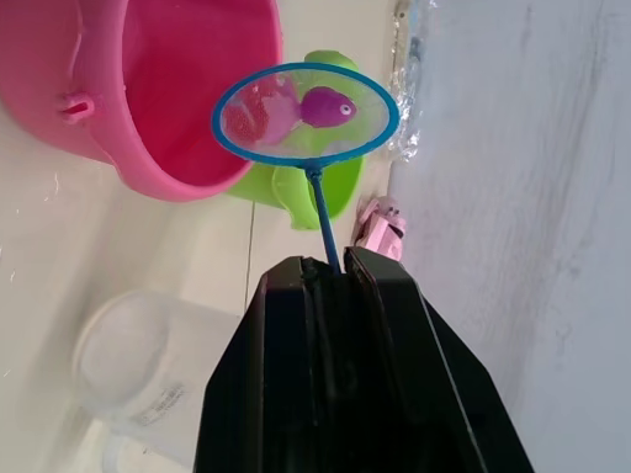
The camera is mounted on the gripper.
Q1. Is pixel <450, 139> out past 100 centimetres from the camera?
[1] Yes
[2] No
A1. [2] No

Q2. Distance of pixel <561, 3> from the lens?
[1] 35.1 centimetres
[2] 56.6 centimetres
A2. [2] 56.6 centimetres

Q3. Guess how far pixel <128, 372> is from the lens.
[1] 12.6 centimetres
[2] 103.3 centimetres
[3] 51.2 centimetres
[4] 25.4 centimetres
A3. [4] 25.4 centimetres

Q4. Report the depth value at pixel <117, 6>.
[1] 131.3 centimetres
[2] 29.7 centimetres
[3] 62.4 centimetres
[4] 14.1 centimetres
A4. [4] 14.1 centimetres

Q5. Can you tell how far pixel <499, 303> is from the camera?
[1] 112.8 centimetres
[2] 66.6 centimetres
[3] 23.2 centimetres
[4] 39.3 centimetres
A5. [2] 66.6 centimetres

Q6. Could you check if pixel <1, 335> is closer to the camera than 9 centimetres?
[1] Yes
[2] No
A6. [2] No

